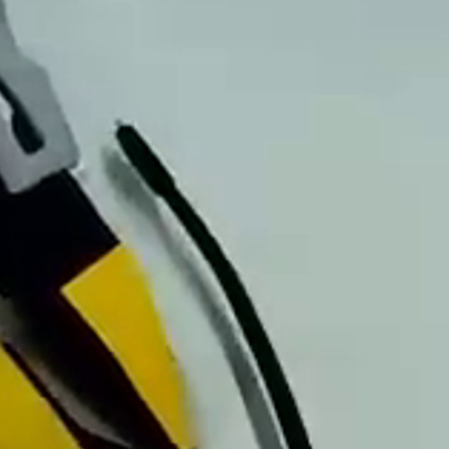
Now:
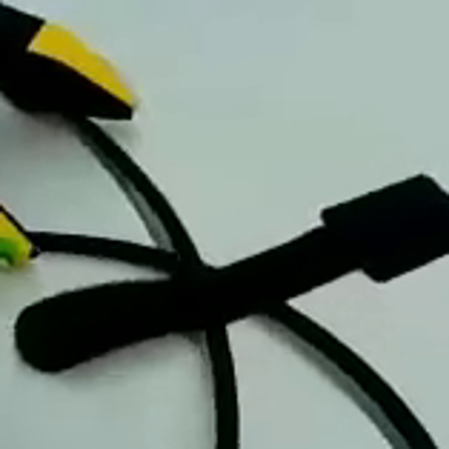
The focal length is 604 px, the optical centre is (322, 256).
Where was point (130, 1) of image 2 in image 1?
[243, 82]
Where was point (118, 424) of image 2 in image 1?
out of view
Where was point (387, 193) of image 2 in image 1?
out of view
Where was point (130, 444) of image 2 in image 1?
out of view
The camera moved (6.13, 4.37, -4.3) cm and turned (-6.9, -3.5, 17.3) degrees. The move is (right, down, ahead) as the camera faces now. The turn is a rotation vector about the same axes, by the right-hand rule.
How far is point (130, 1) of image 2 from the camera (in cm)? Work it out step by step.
In image 1: (243, 82)
Lens distortion: too large to triangulate
Estimated depth ≈ 31.2 cm
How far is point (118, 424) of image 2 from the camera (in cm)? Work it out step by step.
In image 1: out of view, so can't triangulate
Estimated depth ≈ 14.3 cm
